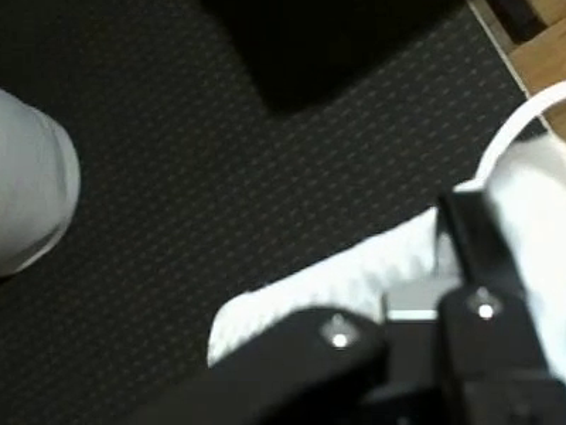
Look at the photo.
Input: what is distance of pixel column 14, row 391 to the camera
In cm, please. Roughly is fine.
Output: About 206 centimetres from the camera.
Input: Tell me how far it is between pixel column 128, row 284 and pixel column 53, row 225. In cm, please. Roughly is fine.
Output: It's about 21 centimetres.
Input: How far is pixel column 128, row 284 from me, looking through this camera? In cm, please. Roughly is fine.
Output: Somewhere near 197 centimetres.
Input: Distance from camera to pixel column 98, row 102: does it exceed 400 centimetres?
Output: no
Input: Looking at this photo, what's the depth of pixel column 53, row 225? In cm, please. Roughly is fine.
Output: About 206 centimetres.
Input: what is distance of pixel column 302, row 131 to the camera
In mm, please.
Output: Approximately 1849 millimetres.
